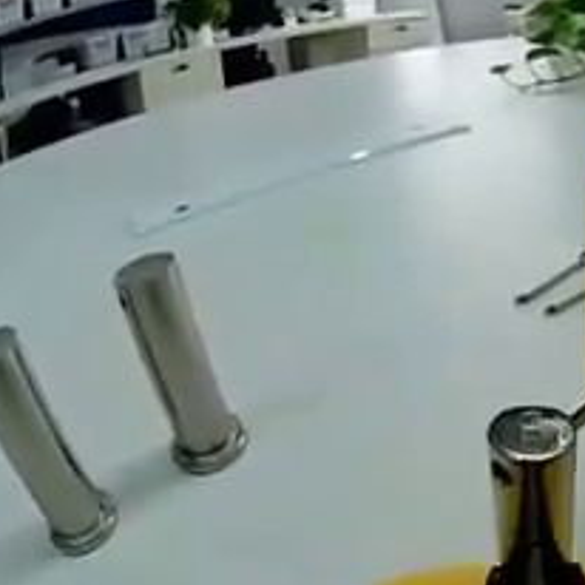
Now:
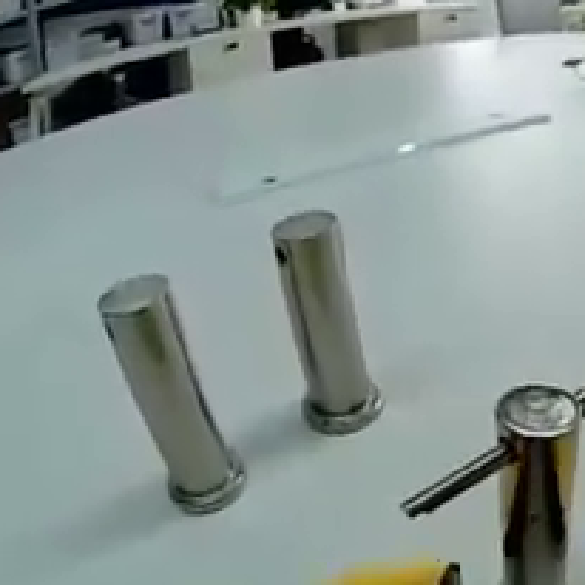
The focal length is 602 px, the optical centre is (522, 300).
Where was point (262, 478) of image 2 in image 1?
[133, 518]
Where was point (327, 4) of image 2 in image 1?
[278, 19]
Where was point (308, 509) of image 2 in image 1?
[169, 552]
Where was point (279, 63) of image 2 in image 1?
[230, 81]
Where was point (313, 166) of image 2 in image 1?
[227, 192]
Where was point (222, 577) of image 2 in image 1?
out of view
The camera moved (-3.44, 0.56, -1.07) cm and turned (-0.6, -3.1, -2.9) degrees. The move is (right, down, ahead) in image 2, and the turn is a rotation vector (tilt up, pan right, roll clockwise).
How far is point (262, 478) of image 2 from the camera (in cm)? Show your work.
Same point in image 1: (133, 518)
Lens distortion: too large to triangulate
Depth by eye ≈ 15.9 cm
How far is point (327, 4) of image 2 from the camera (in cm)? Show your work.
Same point in image 1: (278, 19)
Lens distortion: too large to triangulate
Depth by eye ≈ 334.7 cm
